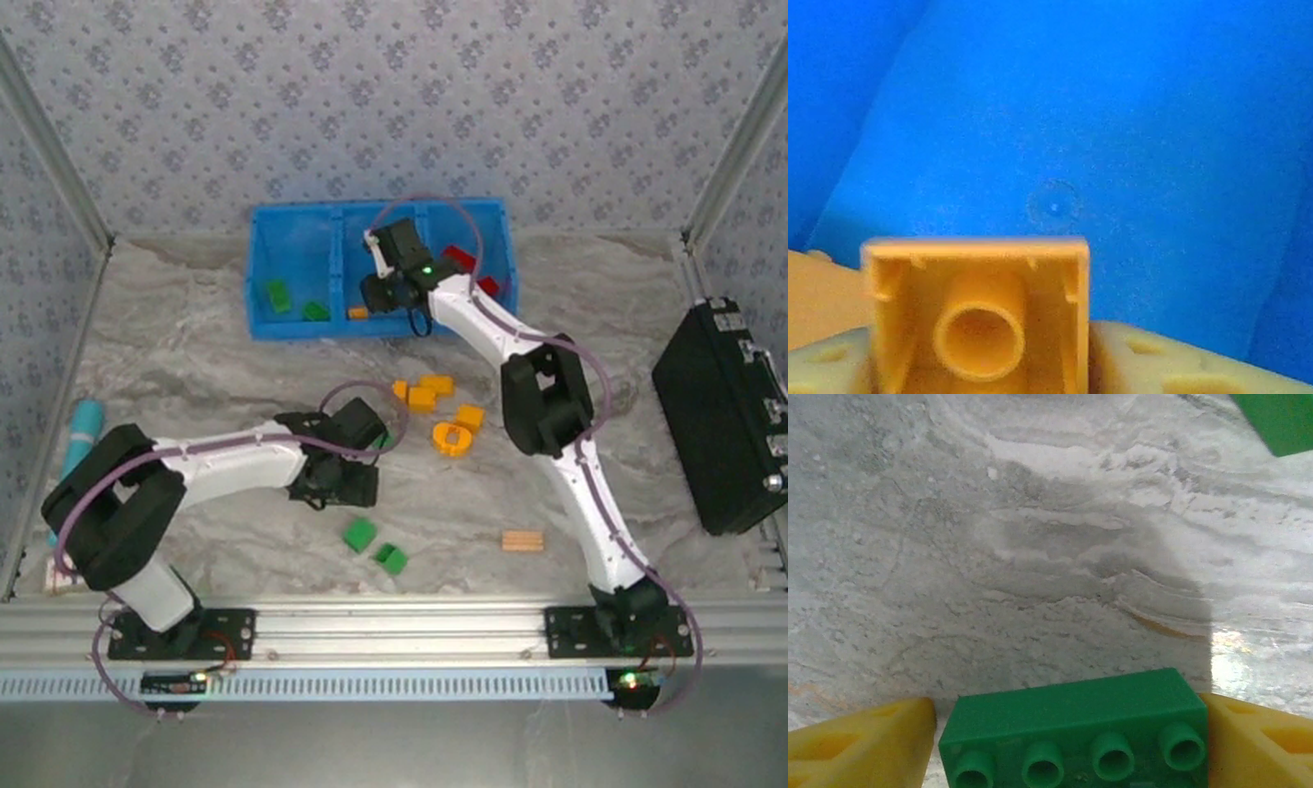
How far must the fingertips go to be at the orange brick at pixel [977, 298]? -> The Euclidean distance from the gripper fingertips to the orange brick at pixel [977, 298] is 2.2cm.
